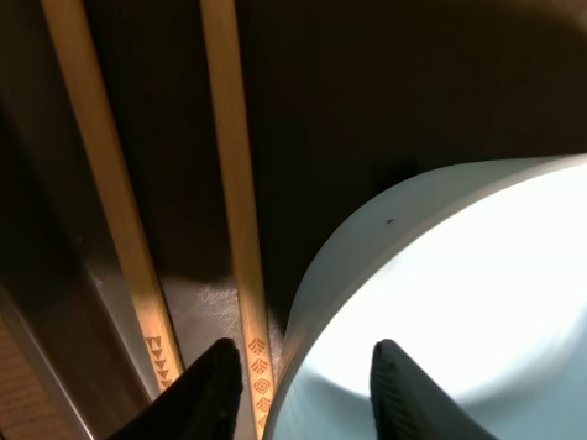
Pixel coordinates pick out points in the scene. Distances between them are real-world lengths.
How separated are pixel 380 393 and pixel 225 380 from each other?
32mm

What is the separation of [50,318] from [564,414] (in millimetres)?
152

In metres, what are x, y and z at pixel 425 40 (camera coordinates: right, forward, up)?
(0.033, 0.099, 0.045)

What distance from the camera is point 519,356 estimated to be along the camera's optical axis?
0.422ft

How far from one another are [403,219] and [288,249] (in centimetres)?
4.1

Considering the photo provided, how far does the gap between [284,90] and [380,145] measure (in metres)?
0.029

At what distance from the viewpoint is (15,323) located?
107mm

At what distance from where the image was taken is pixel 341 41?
96 millimetres

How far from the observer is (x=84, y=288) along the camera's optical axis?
0.106 meters

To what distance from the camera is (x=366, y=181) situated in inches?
4.26

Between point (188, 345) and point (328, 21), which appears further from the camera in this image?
point (188, 345)

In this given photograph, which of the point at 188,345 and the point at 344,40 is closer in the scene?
the point at 344,40

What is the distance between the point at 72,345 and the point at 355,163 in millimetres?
92

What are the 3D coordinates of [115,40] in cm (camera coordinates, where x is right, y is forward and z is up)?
(-3.9, 8.9, 4.0)

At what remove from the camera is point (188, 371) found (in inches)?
2.95

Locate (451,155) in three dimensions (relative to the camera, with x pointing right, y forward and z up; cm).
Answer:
(4.3, 10.9, 1.8)

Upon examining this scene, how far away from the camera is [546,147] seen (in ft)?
0.371

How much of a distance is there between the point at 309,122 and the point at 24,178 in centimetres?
7.0

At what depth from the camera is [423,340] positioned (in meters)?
0.124

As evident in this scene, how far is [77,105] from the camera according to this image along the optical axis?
90 mm
